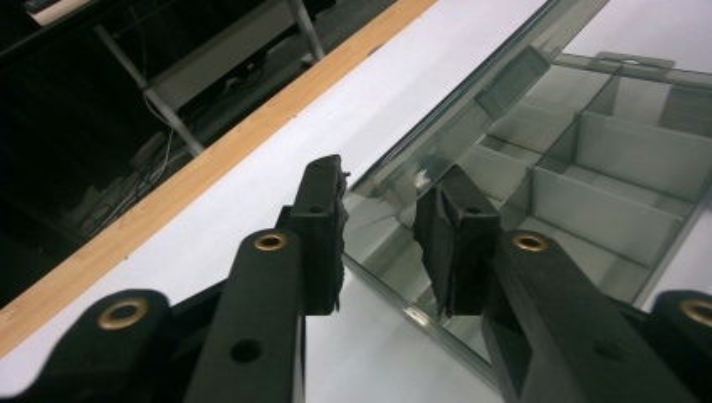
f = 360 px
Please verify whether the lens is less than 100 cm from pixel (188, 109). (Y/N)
N.
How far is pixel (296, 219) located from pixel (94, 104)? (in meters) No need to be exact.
2.02
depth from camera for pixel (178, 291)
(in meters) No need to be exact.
0.27
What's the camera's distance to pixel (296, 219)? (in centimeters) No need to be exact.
8
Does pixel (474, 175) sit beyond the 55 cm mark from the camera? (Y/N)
N.
